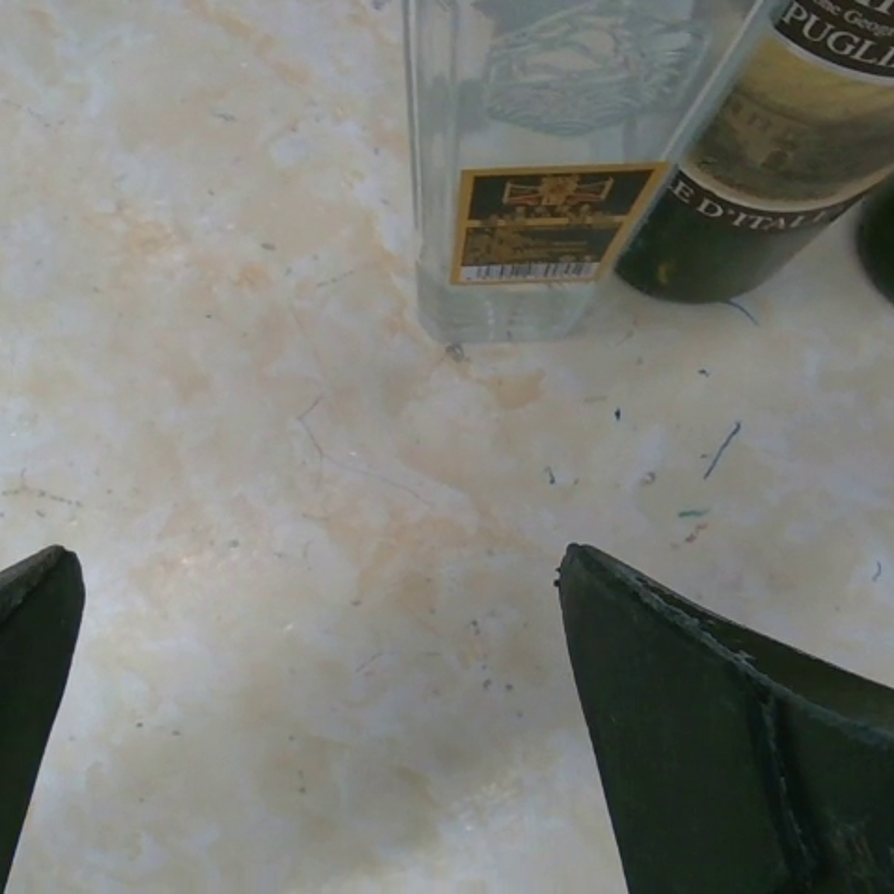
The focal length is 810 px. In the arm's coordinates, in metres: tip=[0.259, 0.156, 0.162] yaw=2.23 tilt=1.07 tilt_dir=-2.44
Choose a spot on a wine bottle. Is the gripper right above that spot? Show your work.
Wine bottle: at (870, 69)
Spot straight below the gripper: (359, 589)
Error right in the picture ≈ 0.109 m
Error up in the picture ≈ 0.098 m
Picture right, in the arm's axes = (cos(yaw), sin(yaw)) = (cos(2.23), sin(2.23)) = (-0.612, 0.790)
Picture up, in the arm's axes = (-sin(yaw), cos(yaw)) = (-0.790, -0.612)
Move = error right × picture right + error up × picture up = 0.109 × (-0.612, 0.790) + 0.098 × (-0.790, -0.612) = (-0.144, 0.026) m
Goal = tip + move = (0.259, 0.156) + (-0.144, 0.026) = (0.115, 0.182) m
Length of the move = √((-0.144)² + 0.026²) = 0.146 m
Lined up (within 0.02 m)? 0.146 ≥ 0.02, so no
